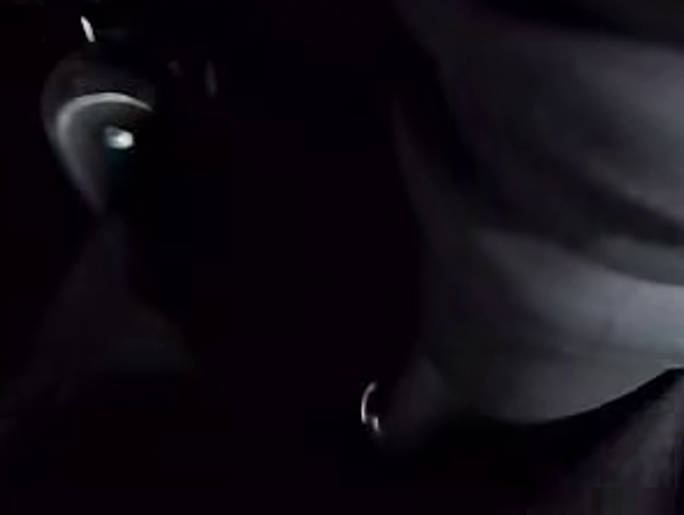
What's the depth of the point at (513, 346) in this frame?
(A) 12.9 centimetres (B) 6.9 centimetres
B
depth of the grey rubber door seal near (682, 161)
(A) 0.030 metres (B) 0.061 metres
B
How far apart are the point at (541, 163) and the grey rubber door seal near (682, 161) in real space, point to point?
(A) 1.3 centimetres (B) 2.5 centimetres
A
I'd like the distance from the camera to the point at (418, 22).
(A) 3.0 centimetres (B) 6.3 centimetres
B
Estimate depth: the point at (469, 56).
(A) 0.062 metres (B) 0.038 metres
A
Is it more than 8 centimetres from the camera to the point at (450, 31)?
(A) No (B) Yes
A
